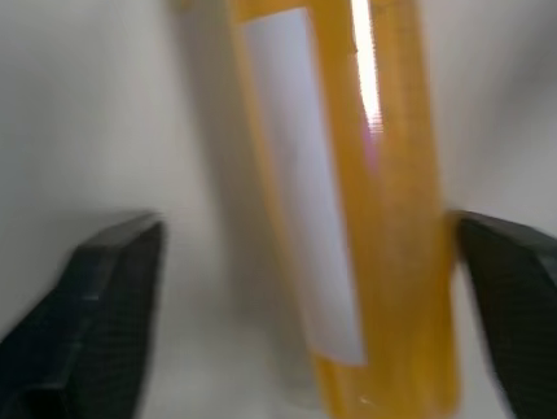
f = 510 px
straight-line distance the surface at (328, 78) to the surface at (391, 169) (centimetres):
2
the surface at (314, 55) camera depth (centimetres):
8
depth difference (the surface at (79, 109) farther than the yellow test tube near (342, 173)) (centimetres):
2
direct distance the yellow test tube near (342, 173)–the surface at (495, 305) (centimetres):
4
